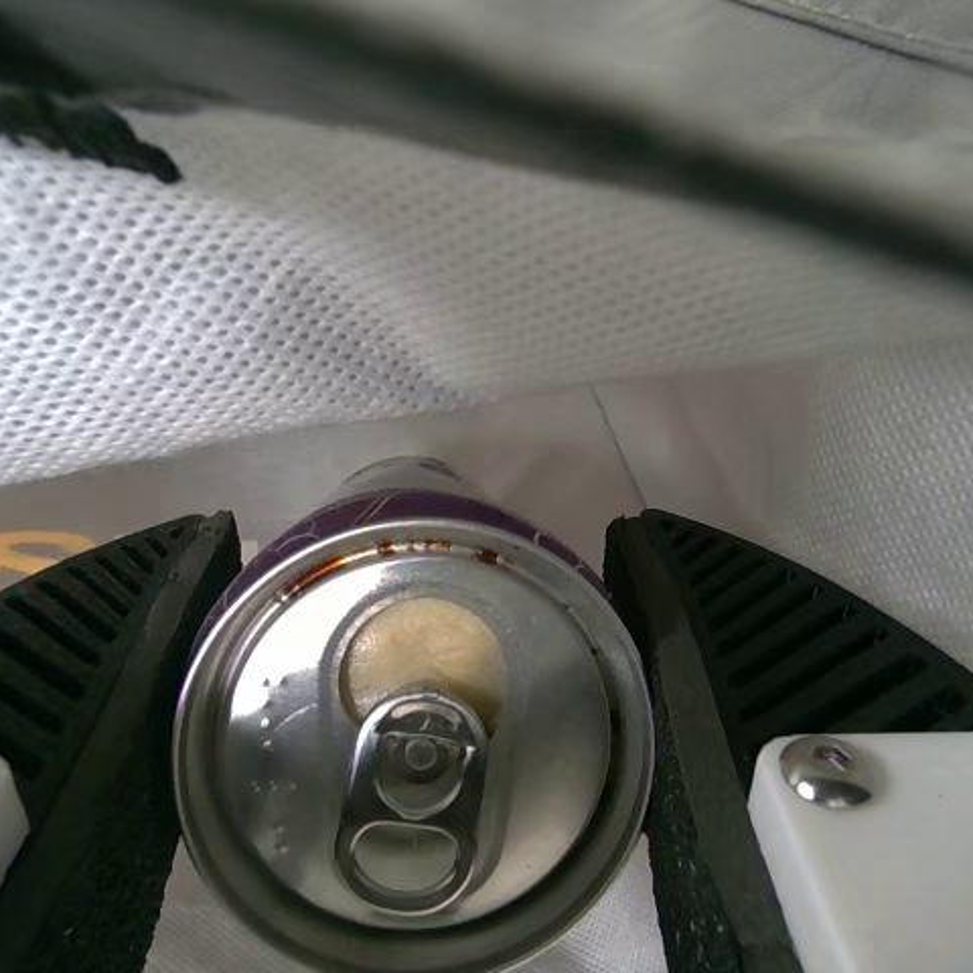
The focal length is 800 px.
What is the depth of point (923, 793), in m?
0.06
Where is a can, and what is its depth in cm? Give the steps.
Pixel: (414, 720)
Opposite edges: (214, 608), (614, 873)
Size in the image = sqrt((614 - 214)^2 + (873 - 608)^2) = 480 px
Physical size: about 5.6 cm
Depth = focal length * physical size / size in the image = 800 * 5.6 / 480 = 9.3 cm
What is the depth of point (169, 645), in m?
0.09
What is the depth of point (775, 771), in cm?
6.5
